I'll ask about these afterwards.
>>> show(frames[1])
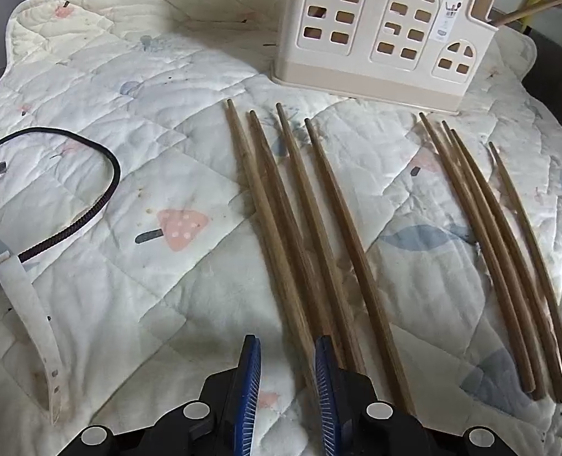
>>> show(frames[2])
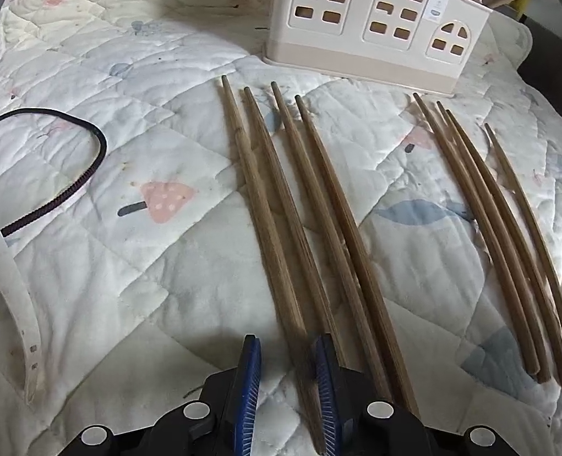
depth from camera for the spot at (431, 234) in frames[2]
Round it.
The camera's distance to the spot at (431, 234) in frames[2] comes out to 17 centimetres.

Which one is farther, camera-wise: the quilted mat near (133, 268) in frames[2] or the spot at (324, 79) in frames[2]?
For the quilted mat near (133, 268) in frames[2] versus the spot at (324, 79) in frames[2], the deeper object is the spot at (324, 79) in frames[2].

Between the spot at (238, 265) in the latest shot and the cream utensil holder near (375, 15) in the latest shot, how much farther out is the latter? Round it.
The cream utensil holder near (375, 15) in the latest shot is more remote from the camera than the spot at (238, 265) in the latest shot by 8 centimetres.

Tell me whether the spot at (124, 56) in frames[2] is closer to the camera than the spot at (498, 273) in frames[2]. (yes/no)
No

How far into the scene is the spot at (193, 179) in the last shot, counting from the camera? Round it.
From the lens, the spot at (193, 179) in the last shot is about 17 centimetres away.

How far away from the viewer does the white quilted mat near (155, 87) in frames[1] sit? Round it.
The white quilted mat near (155, 87) in frames[1] appears at a camera distance of 25 centimetres.

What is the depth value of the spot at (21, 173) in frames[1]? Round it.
The spot at (21, 173) in frames[1] has a depth from the camera of 18 centimetres.

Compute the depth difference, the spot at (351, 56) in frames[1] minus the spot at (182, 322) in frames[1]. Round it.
The extra depth of the spot at (351, 56) in frames[1] over the spot at (182, 322) in frames[1] is 12 centimetres.

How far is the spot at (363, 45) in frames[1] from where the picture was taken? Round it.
The range from the camera to the spot at (363, 45) in frames[1] is 24 centimetres.

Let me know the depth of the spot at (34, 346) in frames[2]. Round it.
Relative to the camera, the spot at (34, 346) in frames[2] sits at a depth of 11 centimetres.

